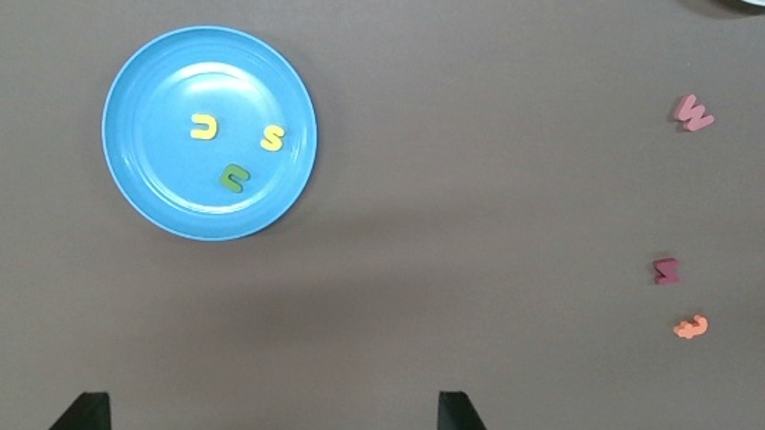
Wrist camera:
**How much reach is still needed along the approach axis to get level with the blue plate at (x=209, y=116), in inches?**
14.5

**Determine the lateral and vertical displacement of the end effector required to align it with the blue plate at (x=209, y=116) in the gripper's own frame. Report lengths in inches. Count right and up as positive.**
(-3.4, 4.1)

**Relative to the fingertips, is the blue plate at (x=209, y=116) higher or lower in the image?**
higher

